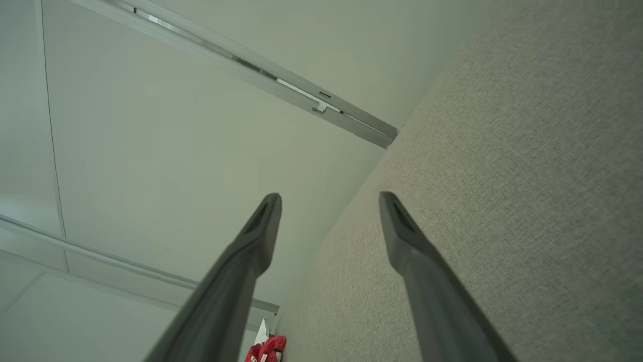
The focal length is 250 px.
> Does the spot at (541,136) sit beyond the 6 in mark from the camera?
yep
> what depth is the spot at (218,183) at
roughly 30.5 in
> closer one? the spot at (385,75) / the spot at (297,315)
the spot at (297,315)
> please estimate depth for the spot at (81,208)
roughly 31.8 in
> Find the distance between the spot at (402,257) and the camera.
roughly 3.2 in
